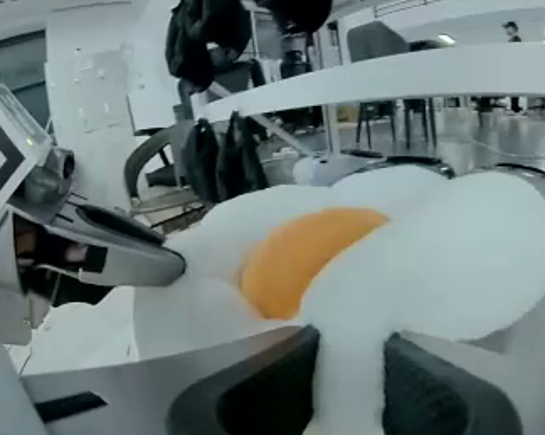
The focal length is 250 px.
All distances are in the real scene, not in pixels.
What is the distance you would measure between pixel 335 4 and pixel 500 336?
1.174 metres

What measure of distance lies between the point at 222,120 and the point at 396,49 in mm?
1213

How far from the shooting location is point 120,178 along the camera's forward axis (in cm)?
299.3

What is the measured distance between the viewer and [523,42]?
0.129 m

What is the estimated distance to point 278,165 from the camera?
1680mm

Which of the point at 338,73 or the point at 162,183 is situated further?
the point at 162,183

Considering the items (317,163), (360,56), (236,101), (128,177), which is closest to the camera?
(236,101)

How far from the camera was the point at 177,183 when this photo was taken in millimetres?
1267

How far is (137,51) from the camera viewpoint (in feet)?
9.585

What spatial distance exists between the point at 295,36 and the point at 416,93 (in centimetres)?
23.6

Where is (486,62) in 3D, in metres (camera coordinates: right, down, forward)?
(0.203, -0.157, 0.166)

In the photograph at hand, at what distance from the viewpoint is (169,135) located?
122.9 cm

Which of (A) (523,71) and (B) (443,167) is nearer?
(A) (523,71)

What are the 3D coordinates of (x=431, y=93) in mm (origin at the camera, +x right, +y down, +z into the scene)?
(171, -142, 227)

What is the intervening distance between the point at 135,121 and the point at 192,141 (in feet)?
9.785

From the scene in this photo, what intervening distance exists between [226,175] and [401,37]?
1356mm

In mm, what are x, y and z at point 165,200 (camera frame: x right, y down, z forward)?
(-439, -65, 1063)

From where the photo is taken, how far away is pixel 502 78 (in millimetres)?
160

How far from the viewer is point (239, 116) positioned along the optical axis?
0.548 metres

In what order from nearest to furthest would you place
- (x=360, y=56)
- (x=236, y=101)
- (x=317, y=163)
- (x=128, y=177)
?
(x=236, y=101) < (x=317, y=163) < (x=128, y=177) < (x=360, y=56)

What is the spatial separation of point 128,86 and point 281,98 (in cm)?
341.5

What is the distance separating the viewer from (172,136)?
3.958ft

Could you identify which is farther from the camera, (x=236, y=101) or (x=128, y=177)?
(x=128, y=177)
